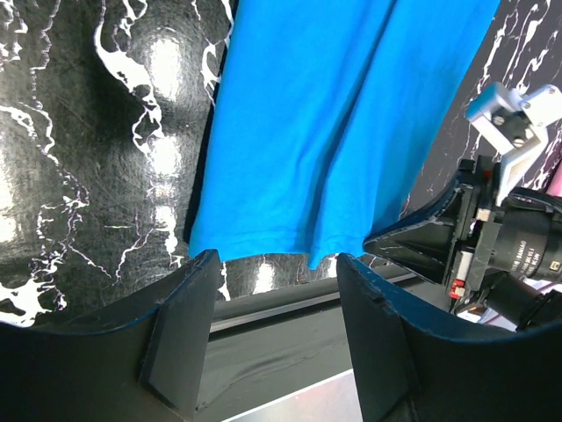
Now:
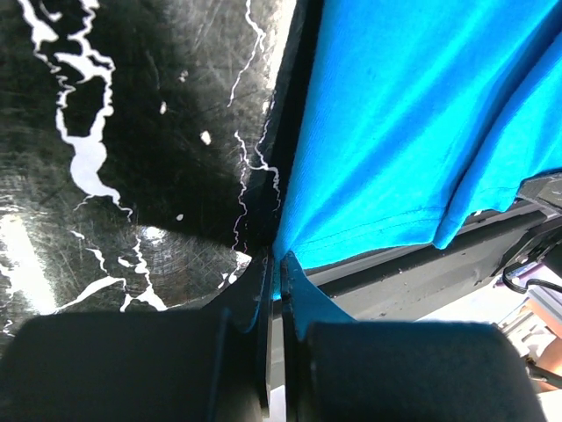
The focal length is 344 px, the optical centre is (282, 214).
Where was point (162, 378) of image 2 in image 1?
on the gripper
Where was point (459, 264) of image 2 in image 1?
hidden
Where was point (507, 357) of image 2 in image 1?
on the gripper
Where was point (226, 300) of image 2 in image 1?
on the gripper
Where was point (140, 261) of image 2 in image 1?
[224, 268]
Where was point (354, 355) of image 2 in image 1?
on the gripper
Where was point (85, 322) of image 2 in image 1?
on the gripper
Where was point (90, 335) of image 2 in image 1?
on the gripper
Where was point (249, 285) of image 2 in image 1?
on the gripper
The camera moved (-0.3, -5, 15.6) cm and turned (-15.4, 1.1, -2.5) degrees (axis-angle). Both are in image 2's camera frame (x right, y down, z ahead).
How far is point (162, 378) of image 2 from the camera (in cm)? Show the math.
In image 1: it moves with the camera, so can't triangulate
Depth ~ 3.8 cm
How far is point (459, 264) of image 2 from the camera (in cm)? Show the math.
In image 1: hidden, so can't triangulate
Depth ~ 31.3 cm
